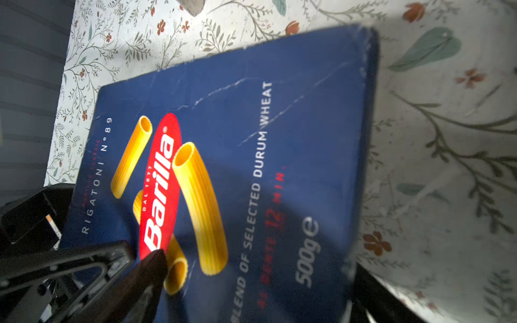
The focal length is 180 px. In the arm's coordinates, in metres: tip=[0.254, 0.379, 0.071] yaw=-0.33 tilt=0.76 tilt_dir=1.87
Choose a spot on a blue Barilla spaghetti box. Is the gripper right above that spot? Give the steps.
Blue Barilla spaghetti box: at (227, 149)
Where the gripper would land: (247, 260)
Gap right in the picture ≈ 0.000 m
Gap up in the picture ≈ 0.052 m
Picture right, in the arm's axes = (cos(yaw), sin(yaw)) = (cos(-0.33), sin(-0.33)) = (0.946, -0.324)
Picture up, in the arm's axes = (-sin(yaw), cos(yaw)) = (0.324, 0.946)
Move = gap right × picture right + gap up × picture up = 0.000 × (0.946, -0.324) + 0.052 × (0.324, 0.946) = (0.017, 0.049) m
Goal = tip + move = (0.254, 0.379) + (0.017, 0.049) = (0.271, 0.428) m
Length of the move = √(0.017² + 0.049²) = 0.052 m
Lined up (within 0.02 m)? 0.052 ≥ 0.02, so no
